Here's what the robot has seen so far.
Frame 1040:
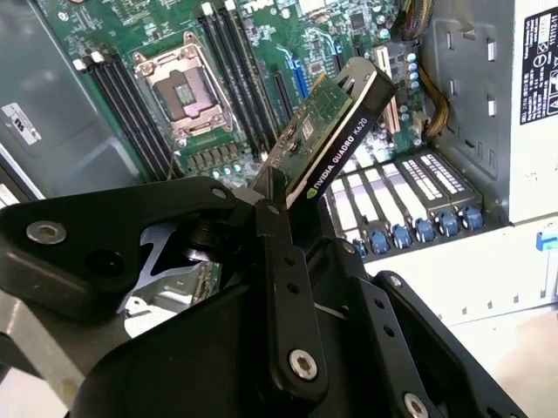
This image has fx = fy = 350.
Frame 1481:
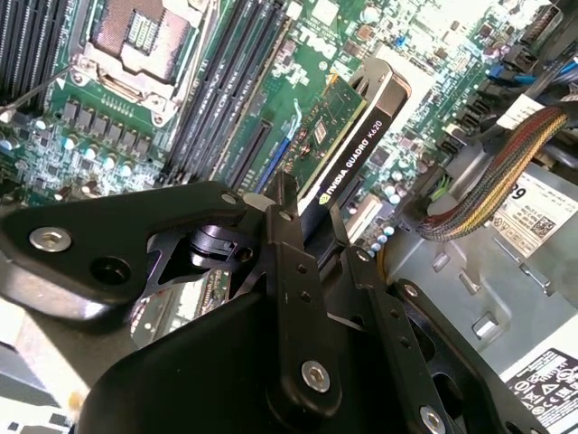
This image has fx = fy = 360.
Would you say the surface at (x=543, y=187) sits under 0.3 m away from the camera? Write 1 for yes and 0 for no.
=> 1
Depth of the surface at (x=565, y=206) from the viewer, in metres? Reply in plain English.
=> Measured from the camera, the surface at (x=565, y=206) is 0.186 m away.
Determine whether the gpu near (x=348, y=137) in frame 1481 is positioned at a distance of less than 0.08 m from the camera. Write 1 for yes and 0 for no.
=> 0
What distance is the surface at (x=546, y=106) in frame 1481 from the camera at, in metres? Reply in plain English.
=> The distance from the camera to the surface at (x=546, y=106) in frame 1481 is 0.199 m.
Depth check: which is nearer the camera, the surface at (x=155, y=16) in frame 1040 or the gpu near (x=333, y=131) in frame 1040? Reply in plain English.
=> Of the gpu near (x=333, y=131) in frame 1040 and the surface at (x=155, y=16) in frame 1040, the one nearer the lens is the gpu near (x=333, y=131) in frame 1040.
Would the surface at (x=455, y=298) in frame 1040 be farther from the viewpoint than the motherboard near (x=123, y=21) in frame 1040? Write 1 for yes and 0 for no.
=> 1
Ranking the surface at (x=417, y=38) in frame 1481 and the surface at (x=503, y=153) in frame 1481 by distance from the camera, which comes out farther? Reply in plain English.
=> Ranking the surface at (x=417, y=38) in frame 1481 and the surface at (x=503, y=153) in frame 1481 by depth, the farther comes out as the surface at (x=417, y=38) in frame 1481.
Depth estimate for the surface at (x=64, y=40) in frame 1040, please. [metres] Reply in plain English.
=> The camera is separated from the surface at (x=64, y=40) in frame 1040 by 0.325 m.
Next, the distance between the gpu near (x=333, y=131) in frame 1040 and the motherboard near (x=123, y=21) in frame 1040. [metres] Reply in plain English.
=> Going straight from the gpu near (x=333, y=131) in frame 1040 to the motherboard near (x=123, y=21) in frame 1040 covers 0.287 m.
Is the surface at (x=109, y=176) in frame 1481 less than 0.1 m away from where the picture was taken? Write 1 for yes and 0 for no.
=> 0
